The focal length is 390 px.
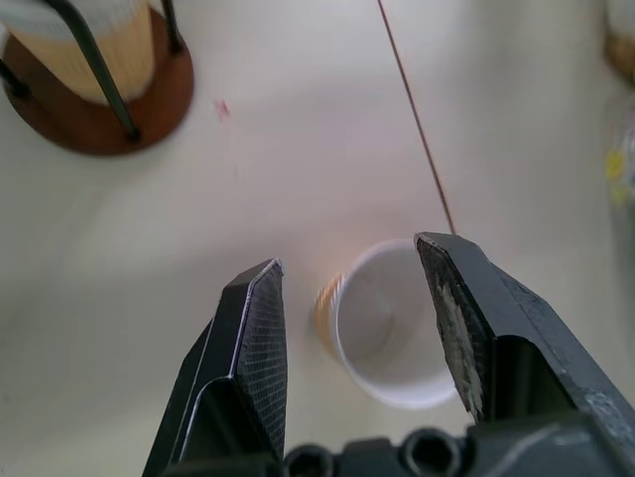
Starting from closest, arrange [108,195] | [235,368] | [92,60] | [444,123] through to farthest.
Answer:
[235,368]
[92,60]
[108,195]
[444,123]

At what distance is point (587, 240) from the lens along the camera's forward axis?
0.307 metres

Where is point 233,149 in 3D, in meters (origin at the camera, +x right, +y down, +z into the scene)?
(-0.049, -0.054, 0.241)

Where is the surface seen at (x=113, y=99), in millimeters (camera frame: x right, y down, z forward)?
(-100, -70, 196)

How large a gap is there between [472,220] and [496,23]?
0.167 meters

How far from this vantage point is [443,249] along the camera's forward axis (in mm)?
82

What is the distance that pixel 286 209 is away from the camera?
0.806 ft

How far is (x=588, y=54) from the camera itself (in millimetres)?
336

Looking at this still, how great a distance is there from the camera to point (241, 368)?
0.219ft

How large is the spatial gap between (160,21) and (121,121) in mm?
72

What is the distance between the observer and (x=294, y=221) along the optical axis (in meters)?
0.246

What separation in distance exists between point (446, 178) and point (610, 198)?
15.2 centimetres

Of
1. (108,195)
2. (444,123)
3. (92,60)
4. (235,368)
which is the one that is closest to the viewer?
(235,368)

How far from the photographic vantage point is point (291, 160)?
25.2 cm

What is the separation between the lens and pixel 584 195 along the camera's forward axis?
0.312 metres

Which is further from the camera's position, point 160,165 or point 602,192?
point 602,192

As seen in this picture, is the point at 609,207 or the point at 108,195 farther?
the point at 609,207

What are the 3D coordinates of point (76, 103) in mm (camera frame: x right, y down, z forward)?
(-131, -74, 215)

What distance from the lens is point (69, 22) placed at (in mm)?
145

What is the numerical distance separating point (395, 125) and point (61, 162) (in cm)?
21.0

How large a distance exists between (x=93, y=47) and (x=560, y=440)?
0.199 metres

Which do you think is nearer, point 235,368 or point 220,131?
point 235,368

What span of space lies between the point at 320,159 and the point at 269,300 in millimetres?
182
